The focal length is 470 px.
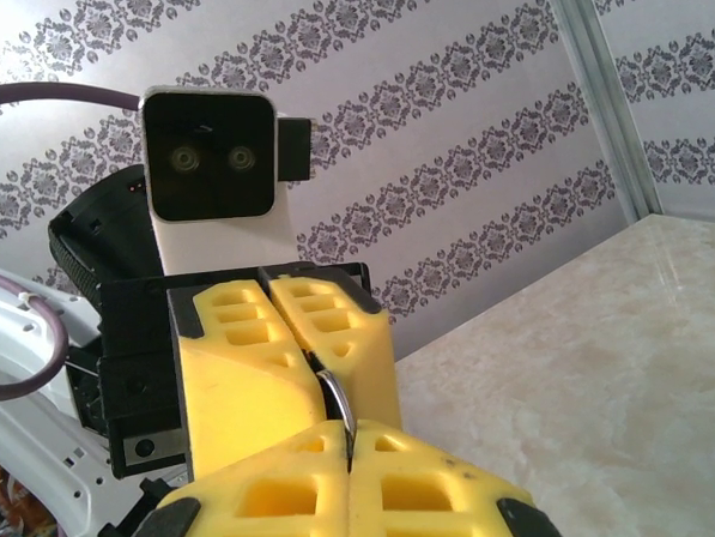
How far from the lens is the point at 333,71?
669 mm

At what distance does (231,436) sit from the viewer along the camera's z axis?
0.098 meters

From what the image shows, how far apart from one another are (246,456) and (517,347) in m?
0.563

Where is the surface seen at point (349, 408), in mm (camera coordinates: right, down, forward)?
(-2, 27, 91)

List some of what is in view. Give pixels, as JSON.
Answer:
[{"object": "keyring", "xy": [338, 396]}]

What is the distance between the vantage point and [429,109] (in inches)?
27.73

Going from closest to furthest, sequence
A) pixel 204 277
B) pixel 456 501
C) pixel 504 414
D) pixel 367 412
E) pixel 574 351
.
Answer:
1. pixel 456 501
2. pixel 367 412
3. pixel 204 277
4. pixel 504 414
5. pixel 574 351

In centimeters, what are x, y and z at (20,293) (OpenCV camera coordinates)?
(-22.5, 1.6, 30.7)

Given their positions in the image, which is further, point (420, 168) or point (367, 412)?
point (420, 168)

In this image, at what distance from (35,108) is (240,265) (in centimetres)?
62.4

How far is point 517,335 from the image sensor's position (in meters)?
0.632

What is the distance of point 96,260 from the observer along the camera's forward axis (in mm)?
218

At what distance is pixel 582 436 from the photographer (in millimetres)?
435

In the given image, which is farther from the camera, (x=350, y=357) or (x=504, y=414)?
(x=504, y=414)

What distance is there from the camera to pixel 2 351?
0.290 metres

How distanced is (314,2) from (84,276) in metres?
0.561

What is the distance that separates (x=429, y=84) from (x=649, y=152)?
359 millimetres

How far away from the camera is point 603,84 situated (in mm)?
717
